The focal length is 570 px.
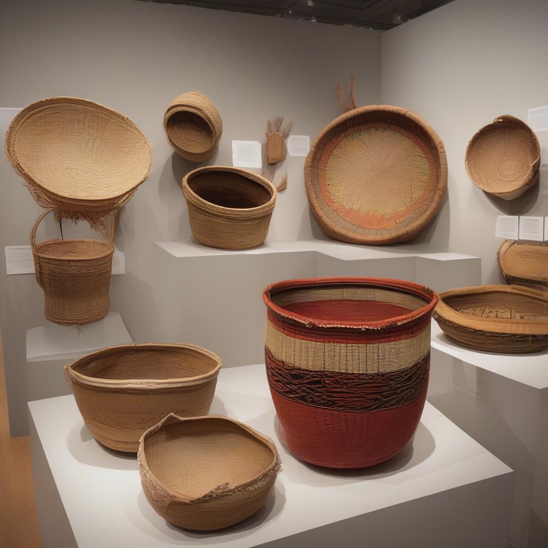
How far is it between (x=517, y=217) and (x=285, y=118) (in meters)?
1.34

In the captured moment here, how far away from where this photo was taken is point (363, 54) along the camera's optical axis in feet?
10.8

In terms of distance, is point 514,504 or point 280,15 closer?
point 514,504

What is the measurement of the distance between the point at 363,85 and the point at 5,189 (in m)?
2.02

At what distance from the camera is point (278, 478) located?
1.28 m

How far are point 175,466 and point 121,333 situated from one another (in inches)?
49.0

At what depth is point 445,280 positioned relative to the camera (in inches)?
98.1

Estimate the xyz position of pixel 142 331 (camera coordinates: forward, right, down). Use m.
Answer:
(2.94, -0.68, 0.30)

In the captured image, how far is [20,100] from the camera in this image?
2.60 meters

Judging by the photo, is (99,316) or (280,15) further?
(280,15)

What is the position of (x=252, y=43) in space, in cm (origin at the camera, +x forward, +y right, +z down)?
(301, -11, -122)

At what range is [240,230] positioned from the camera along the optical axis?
8.14 feet

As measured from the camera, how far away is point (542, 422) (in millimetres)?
1534

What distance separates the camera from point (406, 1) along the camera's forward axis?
307 cm

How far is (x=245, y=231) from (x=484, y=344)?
111 cm

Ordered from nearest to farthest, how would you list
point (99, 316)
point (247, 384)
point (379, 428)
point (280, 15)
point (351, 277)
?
point (379, 428)
point (351, 277)
point (247, 384)
point (99, 316)
point (280, 15)

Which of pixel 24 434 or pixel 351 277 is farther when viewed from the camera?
pixel 24 434

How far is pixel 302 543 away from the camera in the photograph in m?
1.08

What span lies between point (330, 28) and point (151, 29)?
3.34 feet

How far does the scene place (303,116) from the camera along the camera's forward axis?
10.4 ft

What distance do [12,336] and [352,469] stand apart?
6.49 ft

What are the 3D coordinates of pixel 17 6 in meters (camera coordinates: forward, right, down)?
(2.54, -1.15, -1.20)

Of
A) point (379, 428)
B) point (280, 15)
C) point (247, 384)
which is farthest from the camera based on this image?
point (280, 15)
